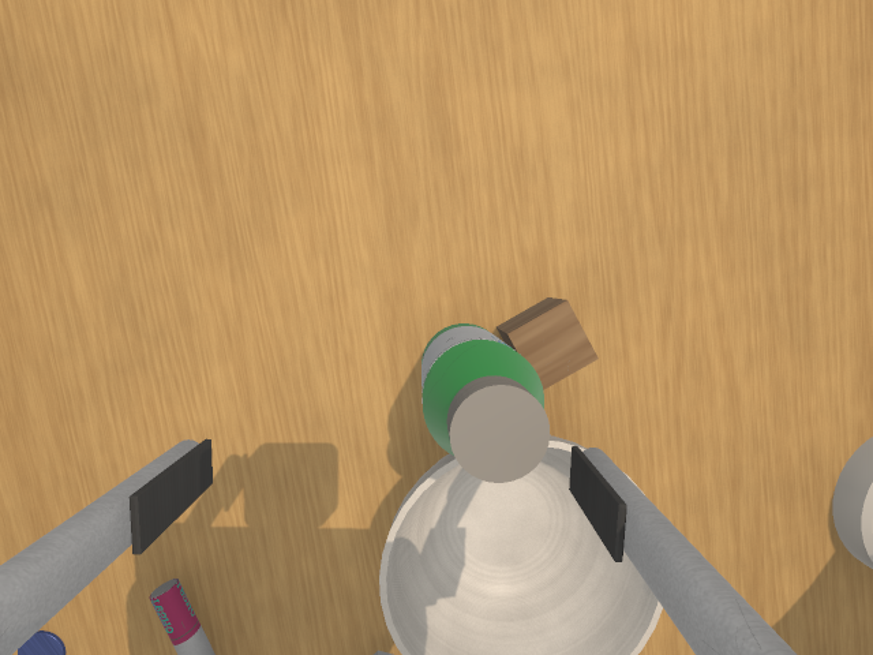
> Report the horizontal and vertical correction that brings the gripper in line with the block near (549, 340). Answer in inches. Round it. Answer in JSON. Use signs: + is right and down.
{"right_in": 3, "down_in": -1}
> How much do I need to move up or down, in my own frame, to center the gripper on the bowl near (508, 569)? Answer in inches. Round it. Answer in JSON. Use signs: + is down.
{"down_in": 4}
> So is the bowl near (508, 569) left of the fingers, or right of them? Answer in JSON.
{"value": "right"}
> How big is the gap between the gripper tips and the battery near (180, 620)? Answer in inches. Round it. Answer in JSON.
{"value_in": 8}
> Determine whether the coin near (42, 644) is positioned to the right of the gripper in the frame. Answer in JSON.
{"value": false}
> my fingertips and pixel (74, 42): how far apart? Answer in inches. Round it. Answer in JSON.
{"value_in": 10}
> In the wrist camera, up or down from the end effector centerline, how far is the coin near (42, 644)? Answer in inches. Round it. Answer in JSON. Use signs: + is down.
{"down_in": 6}
